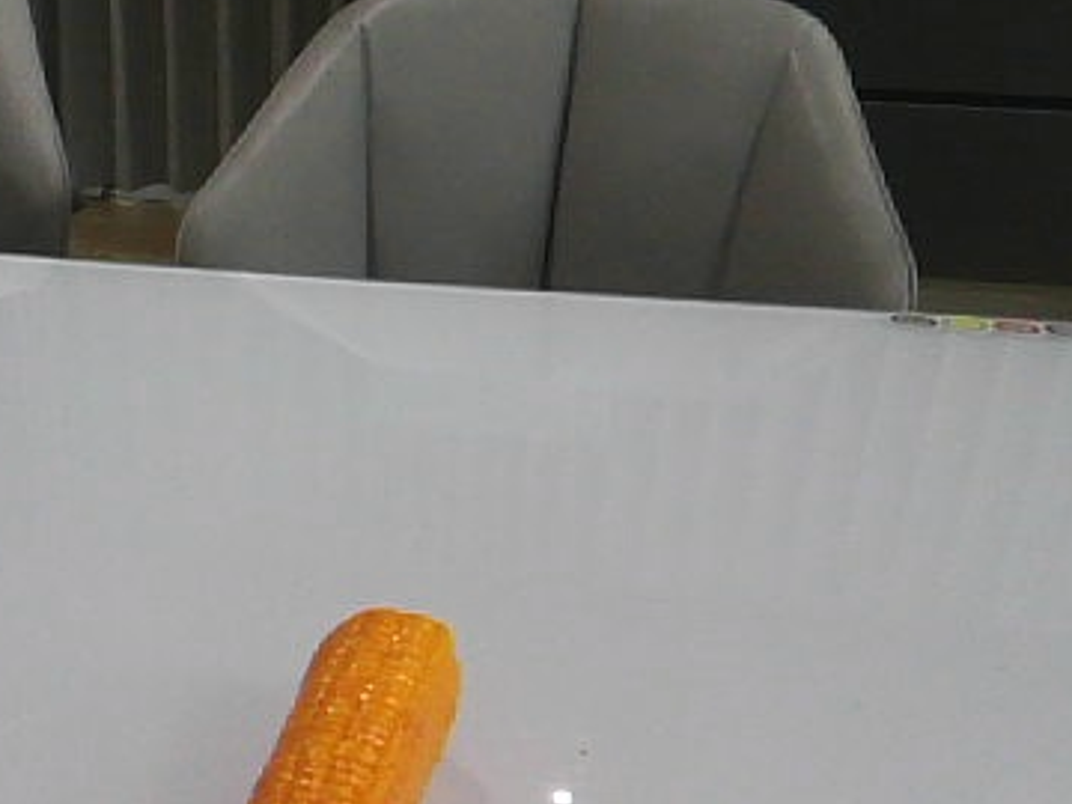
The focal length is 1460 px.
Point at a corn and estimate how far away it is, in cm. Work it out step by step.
Location: (367, 731)
Opposite edges: (285, 726), (423, 788)
Apparent span = √((423 - 285)² + (788 - 726)²) = 151 px
Actual span ≈ 4.1 cm
Depth = focal length · actual span / apparent span = 1460 · 4.1 / 151 = 39.6 cm
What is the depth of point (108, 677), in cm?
48.4
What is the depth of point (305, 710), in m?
0.402
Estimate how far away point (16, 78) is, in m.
1.125
